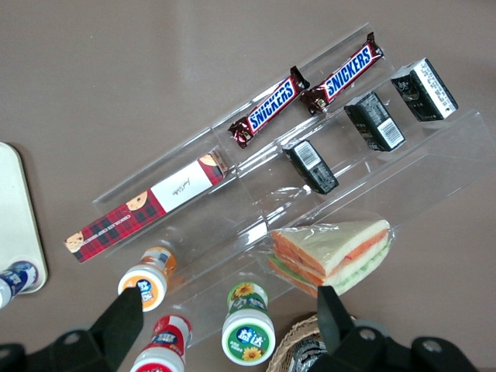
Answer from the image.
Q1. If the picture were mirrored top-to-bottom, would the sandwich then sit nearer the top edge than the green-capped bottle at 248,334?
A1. No.

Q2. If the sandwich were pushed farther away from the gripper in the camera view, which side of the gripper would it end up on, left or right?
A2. Right.

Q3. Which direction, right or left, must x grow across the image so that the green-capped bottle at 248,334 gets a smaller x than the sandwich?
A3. Right.

